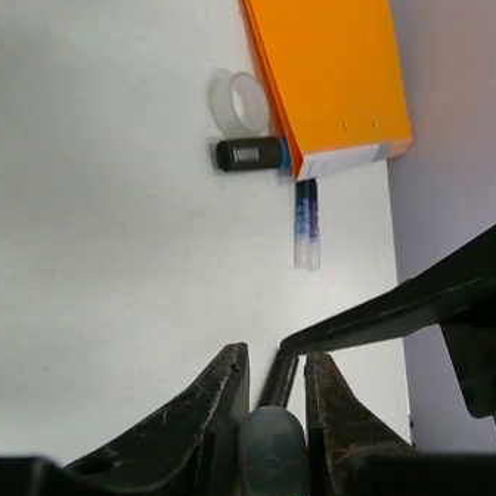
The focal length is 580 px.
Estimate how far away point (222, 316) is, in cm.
43.9
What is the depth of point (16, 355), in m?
0.301
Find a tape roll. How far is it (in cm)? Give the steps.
Position in the image: (238, 96)
Edges: (239, 73), (239, 136)
Span in the image = 136 - 73 = 63 px
True span: about 4.9 cm
Depth = focal length * true span / span in the image = 580 * 4.9 / 63 = 45.1 cm
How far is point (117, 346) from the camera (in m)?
0.356
